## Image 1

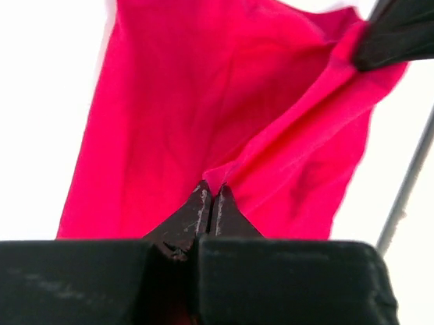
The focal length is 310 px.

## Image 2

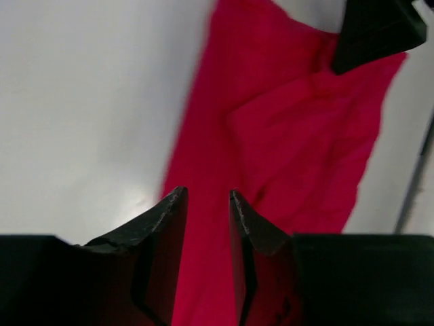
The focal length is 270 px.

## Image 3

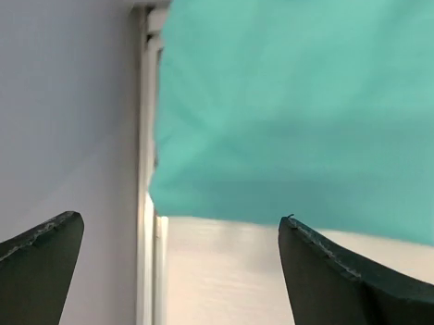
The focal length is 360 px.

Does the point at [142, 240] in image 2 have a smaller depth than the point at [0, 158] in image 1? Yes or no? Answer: Yes
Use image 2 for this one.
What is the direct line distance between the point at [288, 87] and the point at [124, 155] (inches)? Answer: 7.5 in
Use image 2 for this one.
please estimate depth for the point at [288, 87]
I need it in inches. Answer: 11.4 in
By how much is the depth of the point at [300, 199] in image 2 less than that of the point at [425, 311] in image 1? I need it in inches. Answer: 2.5 in
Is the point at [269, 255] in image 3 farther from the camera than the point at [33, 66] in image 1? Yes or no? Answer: Yes
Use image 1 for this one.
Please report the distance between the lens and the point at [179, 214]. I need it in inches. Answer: 4.0 in
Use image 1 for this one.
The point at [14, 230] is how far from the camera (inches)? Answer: 8.4 in
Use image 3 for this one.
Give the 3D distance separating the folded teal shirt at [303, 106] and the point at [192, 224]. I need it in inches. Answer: 5.7 in
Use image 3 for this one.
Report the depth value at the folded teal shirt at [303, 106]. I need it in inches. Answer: 12.2 in
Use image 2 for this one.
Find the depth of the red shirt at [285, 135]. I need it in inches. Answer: 11.9 in
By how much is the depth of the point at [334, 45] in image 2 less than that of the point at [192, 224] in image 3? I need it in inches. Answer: 2.1 in
